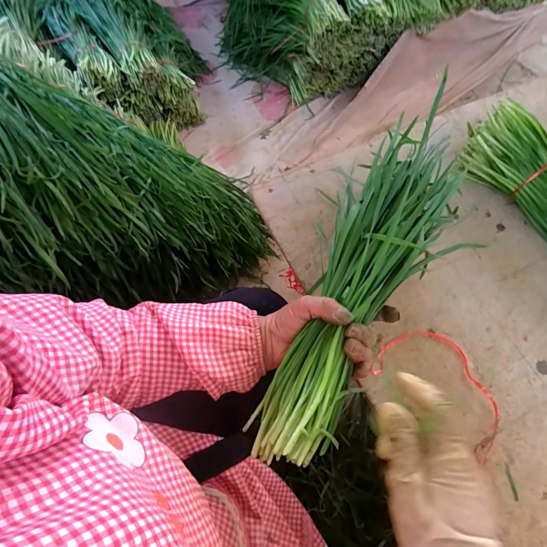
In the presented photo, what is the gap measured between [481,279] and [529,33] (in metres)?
1.334

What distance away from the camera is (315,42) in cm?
93.0

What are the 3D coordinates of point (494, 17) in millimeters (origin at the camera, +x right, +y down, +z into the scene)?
(721, -833, 1032)

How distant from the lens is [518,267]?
18.01 inches

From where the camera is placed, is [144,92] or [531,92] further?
[144,92]

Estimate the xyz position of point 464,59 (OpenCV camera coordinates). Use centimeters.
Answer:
(67.0, -75.2, 111.2)

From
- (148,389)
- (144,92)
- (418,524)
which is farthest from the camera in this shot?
(144,92)

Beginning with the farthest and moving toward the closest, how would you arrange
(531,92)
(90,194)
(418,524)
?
1. (531,92)
2. (90,194)
3. (418,524)

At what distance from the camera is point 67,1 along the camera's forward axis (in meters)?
0.881

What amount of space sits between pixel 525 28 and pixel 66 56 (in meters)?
1.523

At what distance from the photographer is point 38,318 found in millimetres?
245

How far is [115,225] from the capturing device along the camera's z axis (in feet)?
1.779

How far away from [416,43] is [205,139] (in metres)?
0.747

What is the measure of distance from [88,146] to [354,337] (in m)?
0.540

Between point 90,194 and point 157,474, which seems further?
point 90,194

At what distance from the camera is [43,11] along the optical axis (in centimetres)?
86.4

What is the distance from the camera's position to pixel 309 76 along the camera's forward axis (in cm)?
103.9

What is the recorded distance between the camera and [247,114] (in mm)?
1101

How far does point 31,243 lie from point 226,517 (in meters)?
0.454

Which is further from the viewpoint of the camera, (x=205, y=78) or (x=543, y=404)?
(x=205, y=78)

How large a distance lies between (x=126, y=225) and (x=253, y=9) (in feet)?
3.117

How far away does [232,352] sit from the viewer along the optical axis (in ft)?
1.054

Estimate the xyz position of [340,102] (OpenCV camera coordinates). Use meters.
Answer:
(0.231, -0.594, 1.097)
